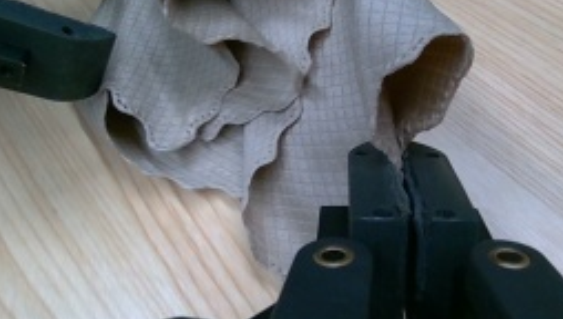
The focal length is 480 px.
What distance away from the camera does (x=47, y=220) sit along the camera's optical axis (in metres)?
0.15

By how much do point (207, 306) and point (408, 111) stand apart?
7.0cm

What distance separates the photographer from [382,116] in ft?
0.32

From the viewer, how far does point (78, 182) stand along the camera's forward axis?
6.24 inches

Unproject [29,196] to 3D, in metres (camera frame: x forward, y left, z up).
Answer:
(0.160, 0.076, -0.011)

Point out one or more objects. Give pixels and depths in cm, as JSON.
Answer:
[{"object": "beige cloth", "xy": [262, 67], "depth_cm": 12.5}]

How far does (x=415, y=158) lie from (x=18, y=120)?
146 mm

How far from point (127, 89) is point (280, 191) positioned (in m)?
0.06

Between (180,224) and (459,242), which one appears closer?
(459,242)

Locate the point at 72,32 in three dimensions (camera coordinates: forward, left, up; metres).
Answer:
(0.134, 0.053, 0.033)

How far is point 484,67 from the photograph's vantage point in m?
0.14

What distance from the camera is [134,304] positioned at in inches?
5.17

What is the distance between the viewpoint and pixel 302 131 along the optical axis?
0.368ft

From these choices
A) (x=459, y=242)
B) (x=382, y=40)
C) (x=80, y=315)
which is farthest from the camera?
(x=80, y=315)

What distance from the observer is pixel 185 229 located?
140 millimetres

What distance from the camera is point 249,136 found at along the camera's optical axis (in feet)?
0.40

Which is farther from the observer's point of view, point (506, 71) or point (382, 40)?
point (506, 71)

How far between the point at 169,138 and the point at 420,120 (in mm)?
67
